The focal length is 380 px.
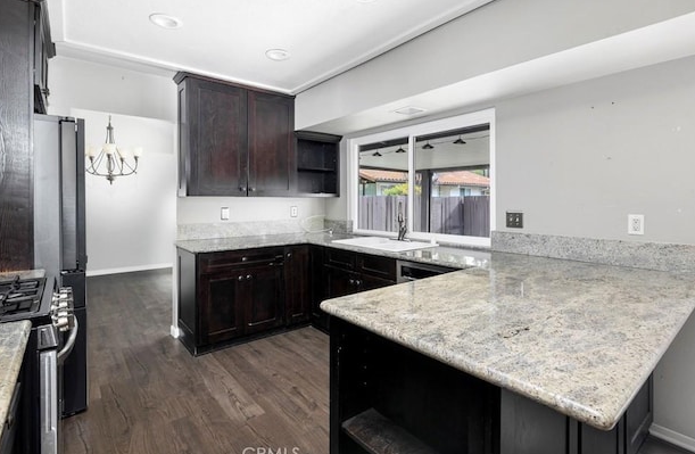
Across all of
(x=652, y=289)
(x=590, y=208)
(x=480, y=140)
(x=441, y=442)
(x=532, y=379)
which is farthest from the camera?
(x=480, y=140)

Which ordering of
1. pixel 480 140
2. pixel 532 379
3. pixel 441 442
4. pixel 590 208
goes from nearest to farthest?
pixel 532 379 → pixel 441 442 → pixel 590 208 → pixel 480 140

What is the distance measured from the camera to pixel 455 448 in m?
1.10

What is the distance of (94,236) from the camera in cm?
647

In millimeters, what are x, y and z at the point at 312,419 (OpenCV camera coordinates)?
(-203, 1108, 2172)

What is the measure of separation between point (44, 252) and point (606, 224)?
3151 millimetres

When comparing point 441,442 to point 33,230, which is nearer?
point 441,442

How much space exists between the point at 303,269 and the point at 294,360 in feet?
3.02

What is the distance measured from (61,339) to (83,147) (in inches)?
45.1

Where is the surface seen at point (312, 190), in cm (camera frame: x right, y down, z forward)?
(-40, -42, 431)

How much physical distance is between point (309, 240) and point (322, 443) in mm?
1946

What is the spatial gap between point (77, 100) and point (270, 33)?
2.93 metres

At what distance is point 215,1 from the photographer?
6.97ft

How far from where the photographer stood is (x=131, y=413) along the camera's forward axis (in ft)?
7.36

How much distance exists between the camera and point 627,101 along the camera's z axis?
6.86 feet

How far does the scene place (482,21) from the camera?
214 centimetres

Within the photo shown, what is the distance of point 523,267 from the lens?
212 cm

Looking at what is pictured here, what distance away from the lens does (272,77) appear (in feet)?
11.1

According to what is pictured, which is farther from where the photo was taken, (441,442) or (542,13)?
(542,13)

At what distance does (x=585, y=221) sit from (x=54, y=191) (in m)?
3.05

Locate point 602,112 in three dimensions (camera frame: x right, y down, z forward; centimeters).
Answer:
(148, -67, 219)

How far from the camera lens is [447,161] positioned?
333 cm

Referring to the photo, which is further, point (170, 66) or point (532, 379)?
point (170, 66)
